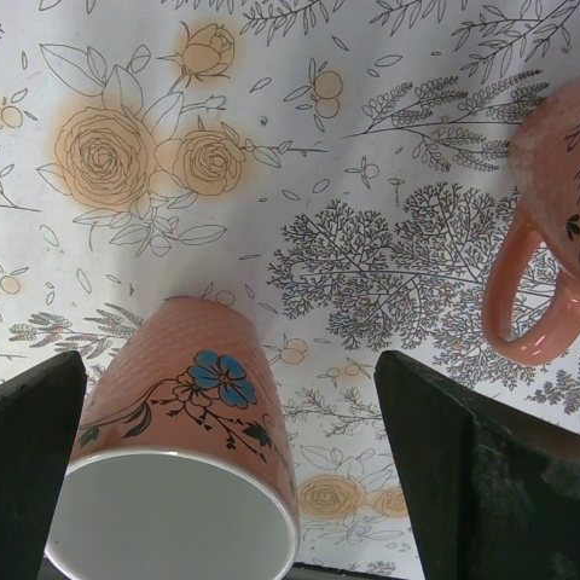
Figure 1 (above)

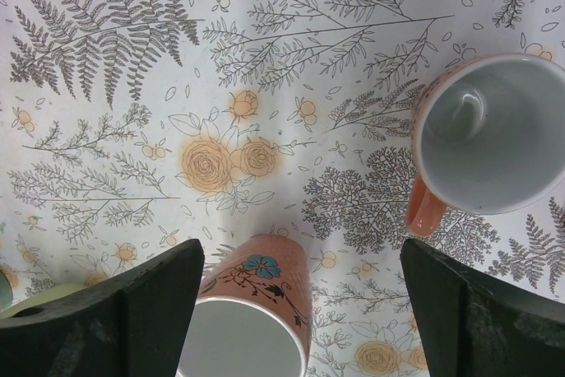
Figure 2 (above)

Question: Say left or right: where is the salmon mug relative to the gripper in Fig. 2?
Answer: right

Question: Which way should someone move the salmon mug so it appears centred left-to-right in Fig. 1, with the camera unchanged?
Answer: right

